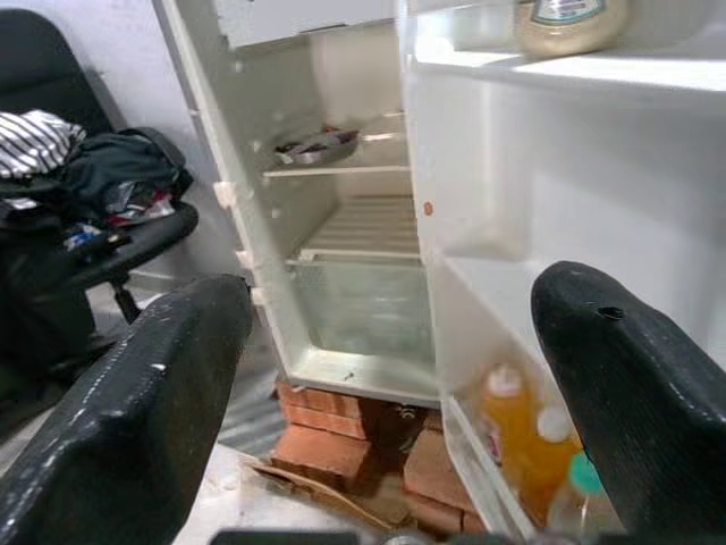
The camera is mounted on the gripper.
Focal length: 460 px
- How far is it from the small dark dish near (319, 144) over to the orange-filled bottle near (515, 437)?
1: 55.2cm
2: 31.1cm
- 1
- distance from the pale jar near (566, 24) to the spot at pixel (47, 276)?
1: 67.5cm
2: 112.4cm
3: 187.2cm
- 2
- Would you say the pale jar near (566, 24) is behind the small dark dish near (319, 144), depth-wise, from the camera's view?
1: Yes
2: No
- 2
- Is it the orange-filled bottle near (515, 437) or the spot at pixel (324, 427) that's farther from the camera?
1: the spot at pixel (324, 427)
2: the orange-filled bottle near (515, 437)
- 1
